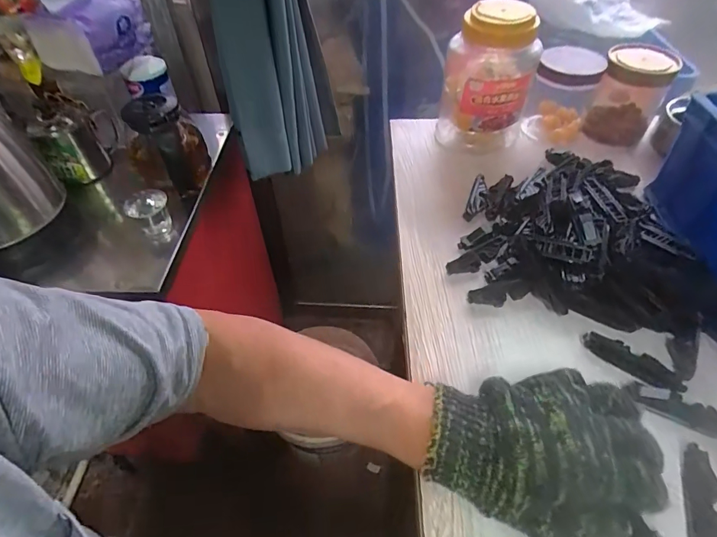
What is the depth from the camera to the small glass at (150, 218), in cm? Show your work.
Edges: (154, 189), (154, 240)
Physical span across the line of sight ≈ 6.9 cm
Span in pixels = 240 − 189 = 51 px
Focal length ≈ 440 px
Distance = focal length × physical span / span in pixels = 440 × 6.9 / 51 = 59.5 cm
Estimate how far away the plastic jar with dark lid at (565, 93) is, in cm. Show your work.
Edges: (578, 46), (546, 142)
Physical span across the line of sight ≈ 13.6 cm
Span in pixels = √((578 − 546)² + (142 − 46)²) = 101 px
Distance = focal length × physical span / span in pixels = 440 × 13.6 / 101 = 59.2 cm
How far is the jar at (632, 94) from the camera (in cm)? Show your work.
Edges: (650, 45), (615, 146)
Physical span across the line of sight ≈ 14.4 cm
Span in pixels = √((650 − 615)² + (146 − 45)²) = 107 px
Distance = focal length × physical span / span in pixels = 440 × 14.4 / 107 = 59.2 cm
